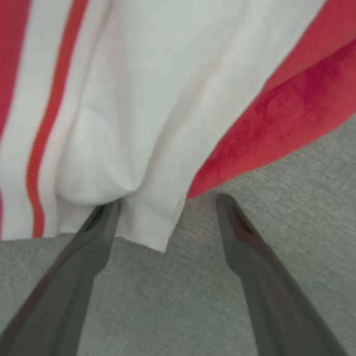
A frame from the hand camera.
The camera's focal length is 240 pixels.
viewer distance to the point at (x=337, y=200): 10.7 centimeters.
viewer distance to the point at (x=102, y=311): 12.4 centimeters.
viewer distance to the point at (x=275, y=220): 10.9 centimeters.
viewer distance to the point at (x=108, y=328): 12.6 centimeters.
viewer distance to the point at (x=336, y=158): 10.4 centimeters.
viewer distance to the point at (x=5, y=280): 11.9 centimeters.
